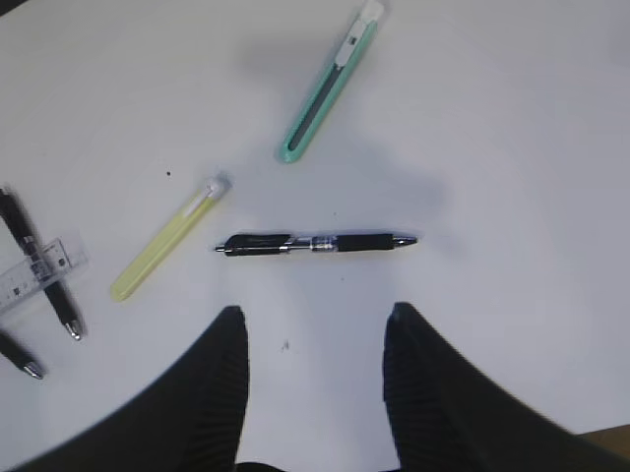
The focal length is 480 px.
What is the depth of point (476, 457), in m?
0.061
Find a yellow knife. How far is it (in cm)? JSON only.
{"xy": [163, 243], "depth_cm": 36.5}
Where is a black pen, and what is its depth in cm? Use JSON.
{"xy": [315, 243], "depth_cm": 33.5}
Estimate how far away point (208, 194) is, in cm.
35.4
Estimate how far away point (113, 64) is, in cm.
39.4
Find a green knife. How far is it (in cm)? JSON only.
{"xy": [330, 83], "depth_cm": 33.9}
